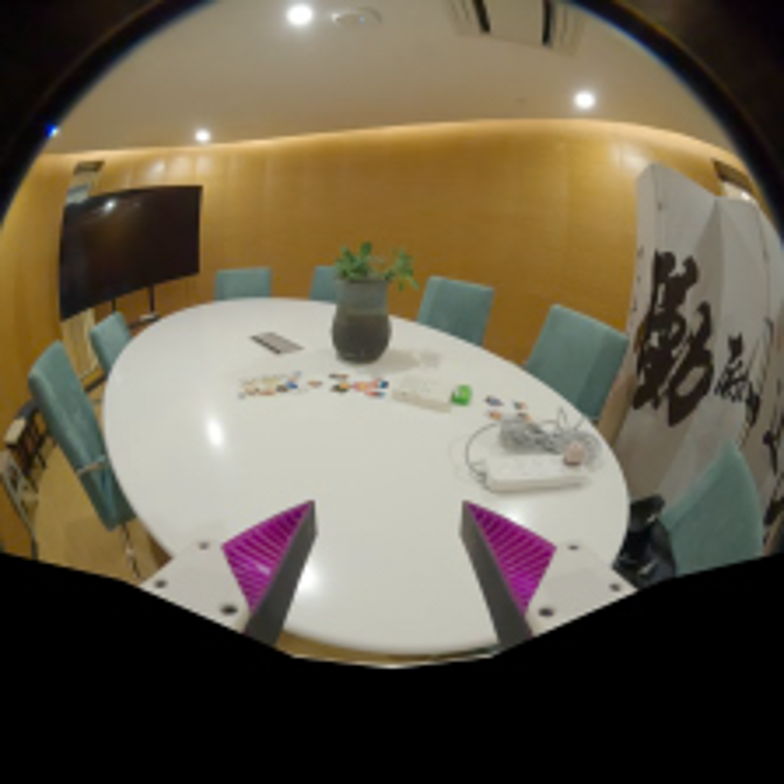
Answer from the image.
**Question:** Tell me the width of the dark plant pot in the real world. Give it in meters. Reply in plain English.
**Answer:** The dark plant pot is approximately 0.181 metres in width.

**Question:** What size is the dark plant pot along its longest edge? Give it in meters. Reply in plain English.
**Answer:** The estimated length of the dark plant pot is 0.258 metres.

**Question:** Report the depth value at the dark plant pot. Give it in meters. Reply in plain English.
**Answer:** Along the camera's viewing axis, the dark plant pot is 0.940 metres out.

